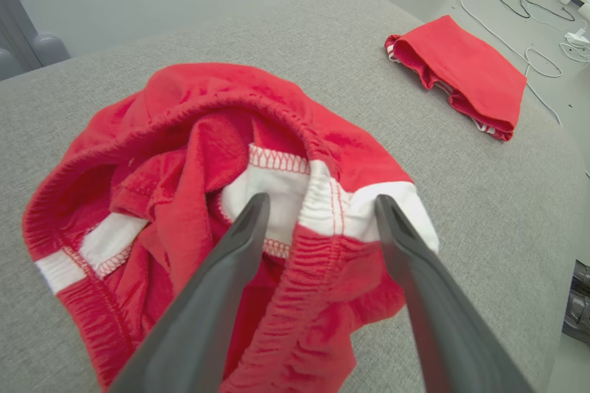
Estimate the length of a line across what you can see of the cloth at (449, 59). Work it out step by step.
True span ≈ 15.9 cm
Endpoints: (412, 30), (518, 114)
Span in the image = √((518 - 412)² + (114 - 30)²) = 135 px
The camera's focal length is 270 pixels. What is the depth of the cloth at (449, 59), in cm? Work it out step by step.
Distance from the camera = focal length · true span / span in the image = 270 · 15.9 / 135 = 31.8 cm
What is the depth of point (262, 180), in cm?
10.6
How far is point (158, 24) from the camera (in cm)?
50.3
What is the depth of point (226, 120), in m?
0.109
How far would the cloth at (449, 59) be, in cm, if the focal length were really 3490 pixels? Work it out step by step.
Distance from the camera = focal length · true span / span in the image = 3490 · 15.9 / 135 = 411.0 cm
